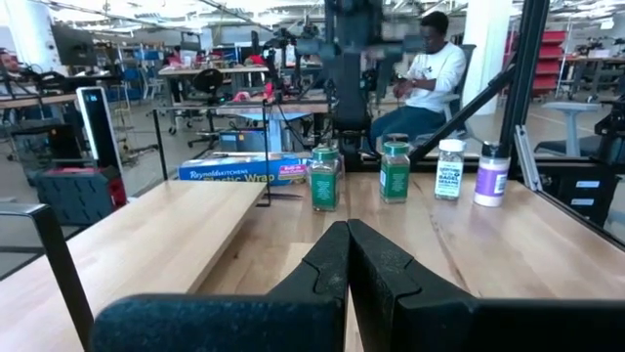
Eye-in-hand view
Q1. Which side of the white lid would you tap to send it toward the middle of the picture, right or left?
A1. Right.

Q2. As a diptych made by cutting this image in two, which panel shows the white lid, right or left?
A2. Right.

